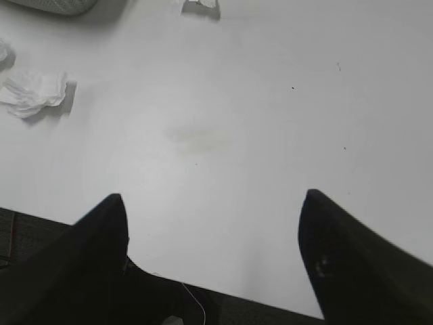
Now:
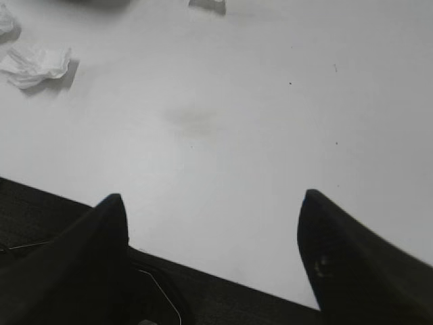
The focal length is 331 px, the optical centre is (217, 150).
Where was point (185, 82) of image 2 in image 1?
[184, 96]
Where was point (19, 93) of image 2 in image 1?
[20, 123]
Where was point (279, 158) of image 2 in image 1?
[285, 169]
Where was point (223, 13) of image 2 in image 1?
[218, 18]
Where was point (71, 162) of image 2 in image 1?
[78, 189]
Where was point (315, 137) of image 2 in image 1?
[322, 143]
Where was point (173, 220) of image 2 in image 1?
[183, 240]
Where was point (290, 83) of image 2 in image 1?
[292, 88]
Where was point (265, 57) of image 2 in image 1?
[264, 61]
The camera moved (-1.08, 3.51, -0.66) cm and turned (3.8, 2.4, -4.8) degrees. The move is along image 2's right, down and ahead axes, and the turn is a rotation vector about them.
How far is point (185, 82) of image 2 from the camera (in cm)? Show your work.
Match in image 1: (184, 96)
Lens distortion: small
With the camera's turn undone = (184, 96) rotated by (-3.8, -2.4, 4.8) degrees = (174, 115)
Parallax in y = 115 − 82 = 33 px
Pixels from centre = 115 − 150 = -35 px
Depth = (focal length × move down − pixels from centre × move ahead) / parallax = (331 × 3.51 − (-35) × (-0.66)) / 33 = (1161.81 − 23.1) / 33 = 1138.71 / 33 = 34.5 cm
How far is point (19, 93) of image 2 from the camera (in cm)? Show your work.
Match in image 1: (20, 123)
Lens distortion: small
With the camera's turn undone = (20, 123) rotated by (-3.8, -2.4, 4.8) degrees = (4, 127)
Parallax in y = 127 − 93 = 34 px
Pixels from centre = 127 − 150 = -23 px
Depth = (focal length × move down − pixels from centre × move ahead) / parallax = (331 × 3.51 − (-23) × (-0.66)) / 34 = (1161.81 − 15.18) / 34 = 1146.63 / 34 = 33.7 cm
